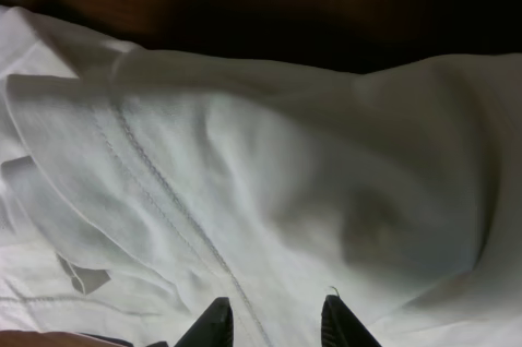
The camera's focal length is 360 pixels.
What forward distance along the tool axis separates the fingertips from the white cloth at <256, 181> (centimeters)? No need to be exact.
4cm.
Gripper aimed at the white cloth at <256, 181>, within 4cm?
Yes.
